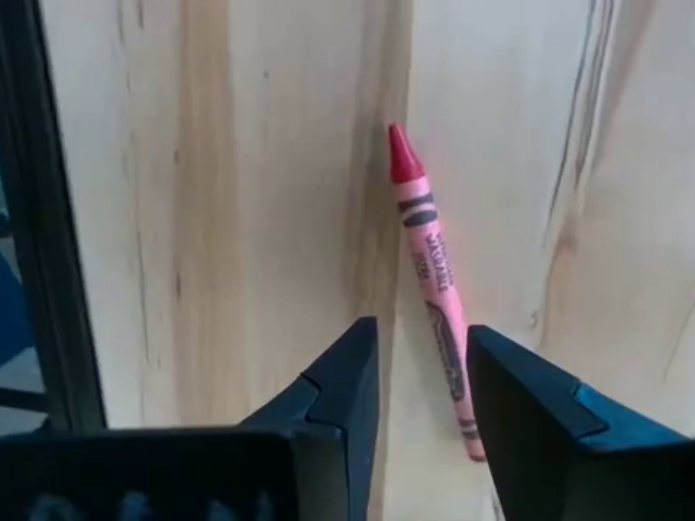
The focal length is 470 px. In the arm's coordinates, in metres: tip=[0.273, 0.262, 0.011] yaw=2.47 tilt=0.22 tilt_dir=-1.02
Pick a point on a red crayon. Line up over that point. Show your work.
Red crayon: at (432, 282)
Spot straight below the gripper: (440, 318)
Error right in the image ≈ -0.002 m
Error up in the image ≈ 0.010 m
Image right, in the arm's axes = (cos(yaw), sin(yaw)) = (cos(2.47), sin(2.47)) = (-0.783, 0.622)
Image up, in the arm's axes = (-sin(yaw), cos(yaw)) = (-0.622, -0.783)
Move = error right × image right + error up × image up = -0.002 × (-0.783, 0.622) + 0.010 × (-0.622, -0.783) = (-0.005, -0.009) m
New position = tip + move = (0.273, 0.262) + (-0.005, -0.009) = (0.268, 0.253) m
Distance to move = √((-0.005)² + (-0.009)²) = 0.010 m
Lined up before moving (within 0.02 m)? 0.010 < 0.02, so yes
